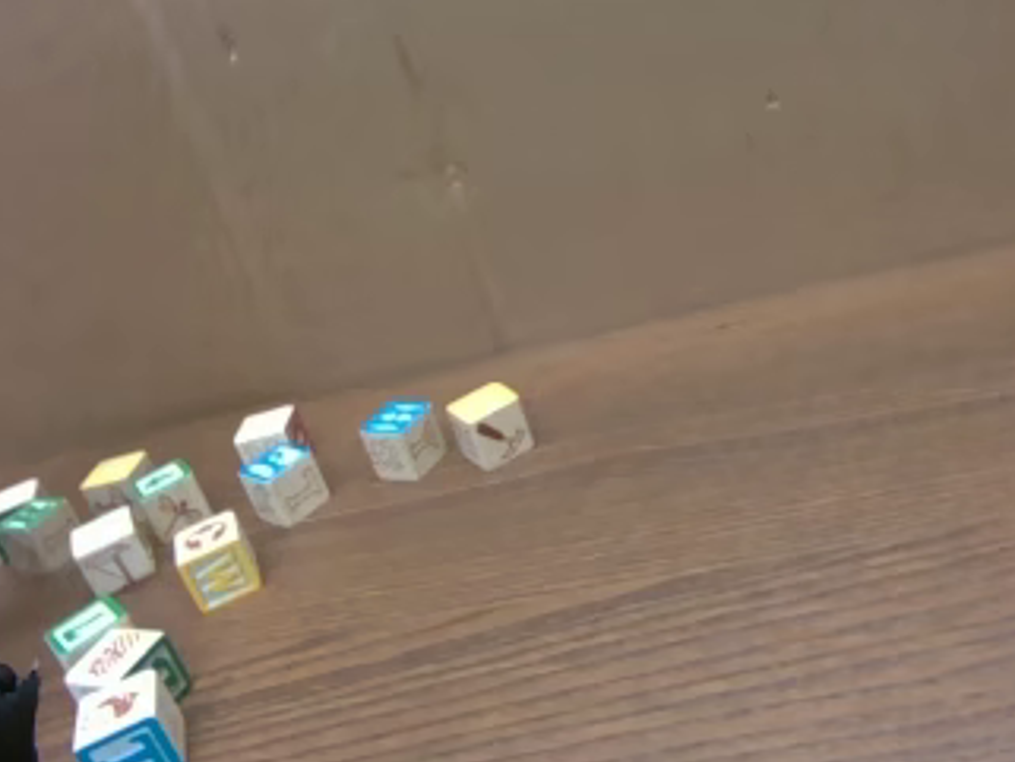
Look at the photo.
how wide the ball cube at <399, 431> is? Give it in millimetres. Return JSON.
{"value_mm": 39}

